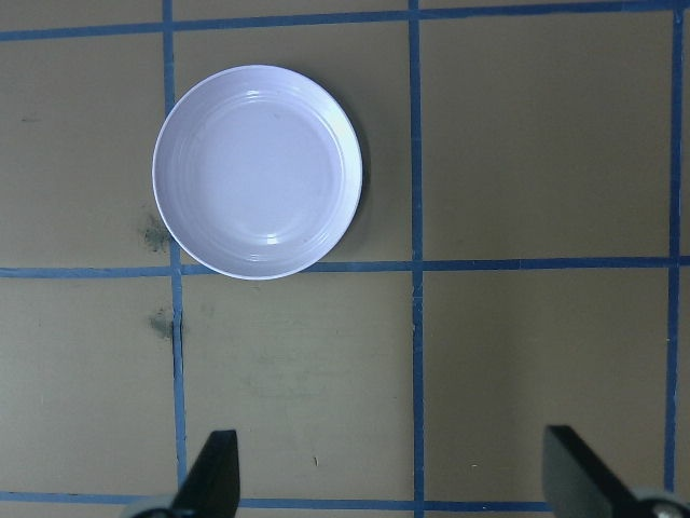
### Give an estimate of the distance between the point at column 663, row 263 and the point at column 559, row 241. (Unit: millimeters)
100

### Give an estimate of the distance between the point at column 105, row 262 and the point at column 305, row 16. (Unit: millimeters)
315

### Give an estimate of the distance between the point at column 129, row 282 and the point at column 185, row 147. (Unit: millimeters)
148

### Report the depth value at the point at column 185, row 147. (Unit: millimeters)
481

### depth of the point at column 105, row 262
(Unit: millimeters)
504

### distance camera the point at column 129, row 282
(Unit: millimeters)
504

